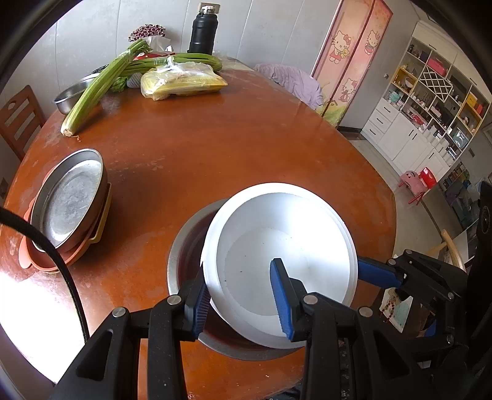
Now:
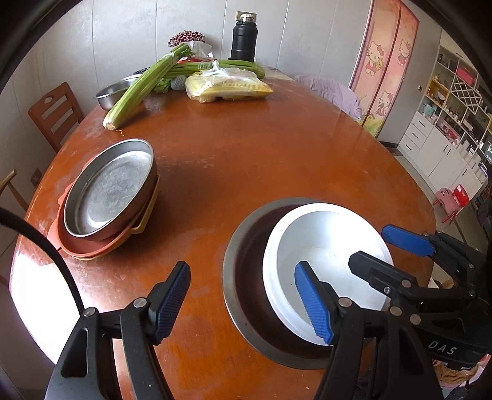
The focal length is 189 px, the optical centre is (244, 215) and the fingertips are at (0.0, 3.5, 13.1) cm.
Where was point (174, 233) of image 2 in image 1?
[128, 238]
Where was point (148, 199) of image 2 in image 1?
[101, 208]
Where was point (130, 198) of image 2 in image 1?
[86, 209]
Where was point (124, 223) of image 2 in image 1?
[83, 234]
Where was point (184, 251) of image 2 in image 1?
[137, 255]
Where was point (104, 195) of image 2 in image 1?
[63, 207]
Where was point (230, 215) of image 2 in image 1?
[178, 216]
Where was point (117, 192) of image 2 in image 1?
[74, 203]
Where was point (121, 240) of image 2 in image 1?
[81, 251]
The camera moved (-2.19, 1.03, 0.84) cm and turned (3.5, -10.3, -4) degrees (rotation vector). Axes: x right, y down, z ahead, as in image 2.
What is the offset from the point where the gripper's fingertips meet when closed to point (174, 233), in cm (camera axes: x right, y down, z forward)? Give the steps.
Match in image 1: (128, 238)
Lens distortion: too large to triangulate
Depth ≈ 18.7 cm
Right of the camera ≈ -7.3 cm
Down from the camera ≈ 1.9 cm
Offset = (right, down, depth) − fingertips = (-7.3, 1.9, 18.7) − (0.0, 3.5, 13.1) = (-7.3, -1.6, 5.6) cm
Between the fingers? no
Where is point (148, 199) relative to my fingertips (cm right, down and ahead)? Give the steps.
Match in image 1: (101, 208)
Lens distortion: too large to triangulate
Depth ≈ 16.9 cm
Right of the camera ≈ -9.4 cm
Down from the camera ≈ -1.6 cm
Offset = (right, down, depth) − fingertips = (-9.4, -1.6, 16.9) − (0.0, 3.5, 13.1) = (-9.4, -5.1, 3.8) cm
Between the fingers? no
